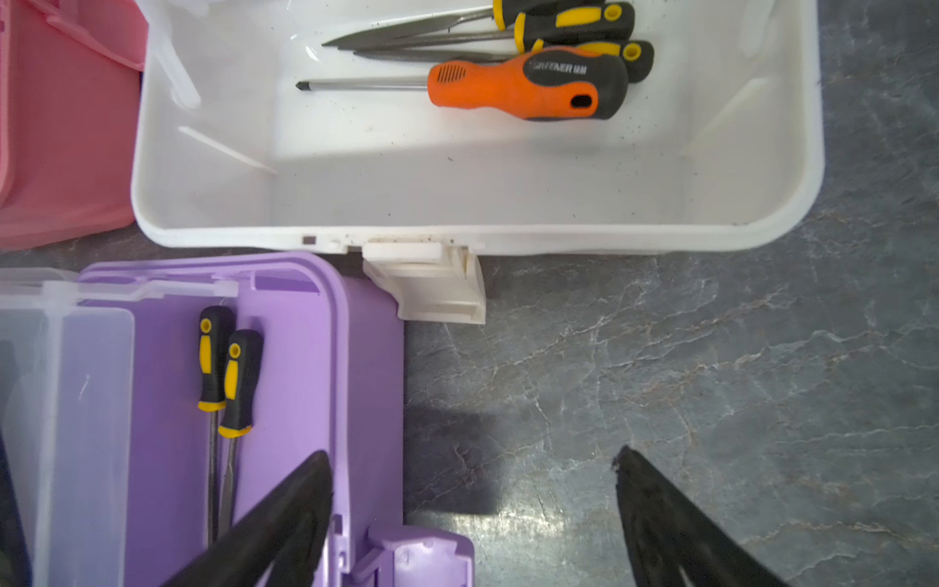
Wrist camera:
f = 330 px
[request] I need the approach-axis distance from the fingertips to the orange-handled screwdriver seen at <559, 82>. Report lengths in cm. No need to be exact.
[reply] 12 cm.
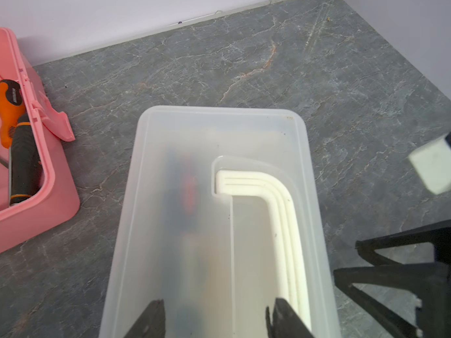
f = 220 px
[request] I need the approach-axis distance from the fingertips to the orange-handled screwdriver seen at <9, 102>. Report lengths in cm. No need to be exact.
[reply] 26 cm.
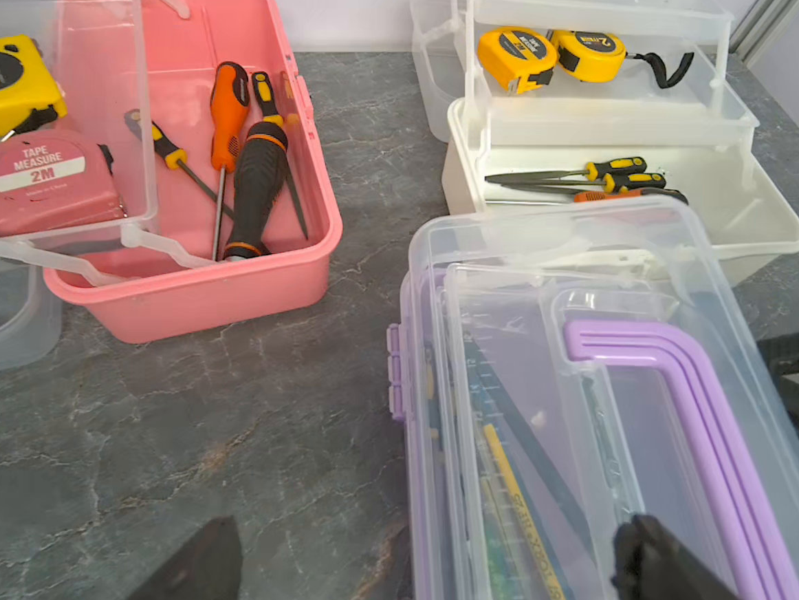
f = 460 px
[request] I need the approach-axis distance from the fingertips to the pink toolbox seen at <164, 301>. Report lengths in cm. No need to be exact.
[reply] 17 cm.
